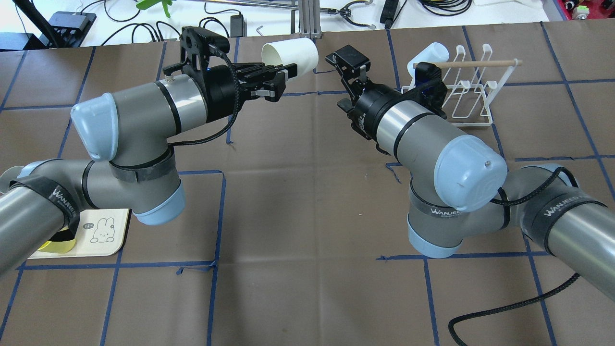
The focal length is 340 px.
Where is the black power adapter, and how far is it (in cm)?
(238, 23), 121.6 cm
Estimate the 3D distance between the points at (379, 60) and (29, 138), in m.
1.06
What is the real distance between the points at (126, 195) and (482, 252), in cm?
73.7
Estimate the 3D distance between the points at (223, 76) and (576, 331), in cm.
85.4
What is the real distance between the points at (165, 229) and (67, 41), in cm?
89.8
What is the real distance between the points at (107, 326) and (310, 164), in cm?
59.9
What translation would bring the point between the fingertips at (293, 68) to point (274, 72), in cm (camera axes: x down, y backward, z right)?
2.0, 4.4, -2.9
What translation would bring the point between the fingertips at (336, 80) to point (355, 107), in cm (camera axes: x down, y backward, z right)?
6.8, 10.4, 1.9
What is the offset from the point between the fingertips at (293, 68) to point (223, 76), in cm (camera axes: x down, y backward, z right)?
4.4, 10.9, -9.4
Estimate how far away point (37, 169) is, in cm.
47.1
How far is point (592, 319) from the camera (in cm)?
71.1
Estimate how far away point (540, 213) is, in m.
0.40
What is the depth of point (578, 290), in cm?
73.5
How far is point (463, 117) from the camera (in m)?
0.92
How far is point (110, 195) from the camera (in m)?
0.47
